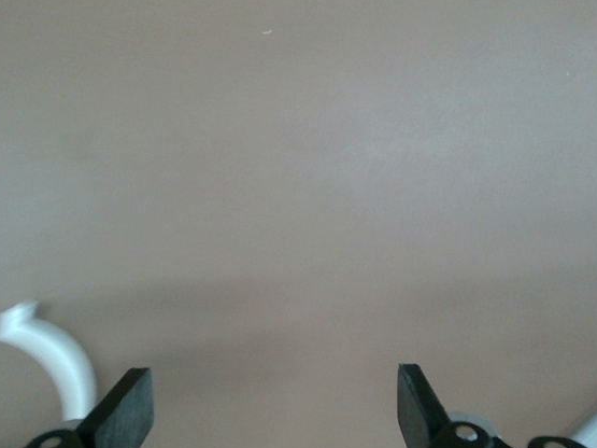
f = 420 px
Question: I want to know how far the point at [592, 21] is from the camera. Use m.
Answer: Looks like 0.447 metres.

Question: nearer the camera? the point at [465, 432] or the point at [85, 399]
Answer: The point at [465, 432] is closer to the camera.

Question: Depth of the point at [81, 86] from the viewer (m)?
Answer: Looks like 0.414 metres.

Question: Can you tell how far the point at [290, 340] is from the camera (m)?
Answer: I'd estimate 0.437 metres.

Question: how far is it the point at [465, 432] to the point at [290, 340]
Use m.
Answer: Around 0.344 metres.

